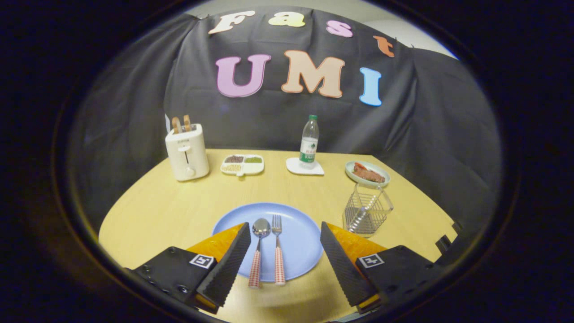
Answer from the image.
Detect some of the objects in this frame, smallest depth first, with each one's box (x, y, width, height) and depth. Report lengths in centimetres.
1. blue plate: [212, 203, 111, 79]; 22.6 cm
2. silver spoon: [248, 218, 23, 70]; 26.4 cm
3. silver fork: [272, 215, 14, 71]; 27.6 cm
4. white toaster: [165, 124, 44, 57]; 34.7 cm
5. white divided plate: [220, 154, 44, 22]; 48.6 cm
6. cooked steak: [353, 164, 32, 19]; 51.2 cm
7. plastic bottle: [299, 115, 20, 54]; 51.3 cm
8. white coaster: [286, 157, 38, 18]; 57.6 cm
9. colorful letter: [282, 50, 63, 48]; 60.8 cm
10. colorful letter: [216, 54, 55, 43]; 62.4 cm
11. colorful letter: [359, 67, 23, 39]; 70.4 cm

